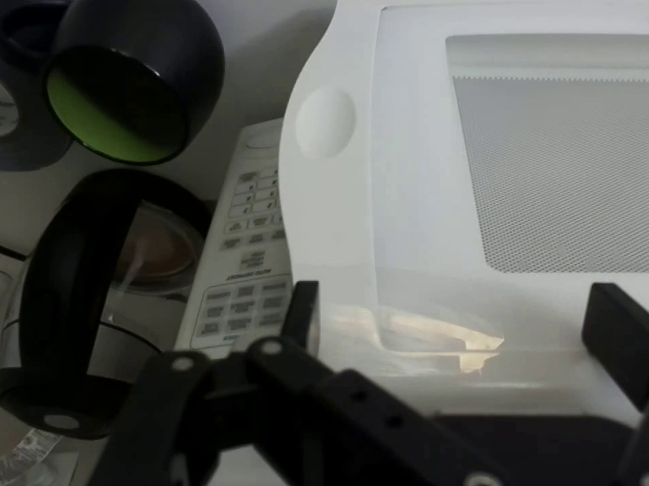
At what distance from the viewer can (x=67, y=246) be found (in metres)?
0.38

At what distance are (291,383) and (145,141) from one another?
28.0cm

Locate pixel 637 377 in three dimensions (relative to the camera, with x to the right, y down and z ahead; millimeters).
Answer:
(82, 35, 125)

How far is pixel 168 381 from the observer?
10.3 cm

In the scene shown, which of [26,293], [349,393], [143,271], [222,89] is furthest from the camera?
[143,271]

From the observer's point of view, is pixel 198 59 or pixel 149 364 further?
pixel 198 59

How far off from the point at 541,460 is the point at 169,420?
6.5cm

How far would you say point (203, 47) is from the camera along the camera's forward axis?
1.128 feet

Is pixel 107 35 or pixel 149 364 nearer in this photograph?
pixel 149 364

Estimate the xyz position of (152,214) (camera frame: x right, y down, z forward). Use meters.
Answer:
(-0.164, -0.027, 0.488)

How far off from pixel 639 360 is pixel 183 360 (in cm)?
11.3

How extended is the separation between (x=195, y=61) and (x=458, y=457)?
31.8 cm

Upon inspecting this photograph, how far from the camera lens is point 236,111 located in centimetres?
43.5

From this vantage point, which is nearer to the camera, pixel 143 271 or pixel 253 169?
pixel 253 169

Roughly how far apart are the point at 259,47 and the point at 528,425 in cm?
36.0

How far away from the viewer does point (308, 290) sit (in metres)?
0.15

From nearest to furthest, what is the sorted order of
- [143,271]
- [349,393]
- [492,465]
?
[492,465] → [349,393] → [143,271]

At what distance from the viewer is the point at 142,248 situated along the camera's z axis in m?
0.50

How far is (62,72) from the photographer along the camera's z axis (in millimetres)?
302

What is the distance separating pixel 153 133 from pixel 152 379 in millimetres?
260

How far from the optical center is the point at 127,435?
0.09m

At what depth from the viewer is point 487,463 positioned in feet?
0.23

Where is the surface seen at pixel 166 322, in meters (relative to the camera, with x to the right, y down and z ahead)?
(-0.198, 0.101, 0.641)
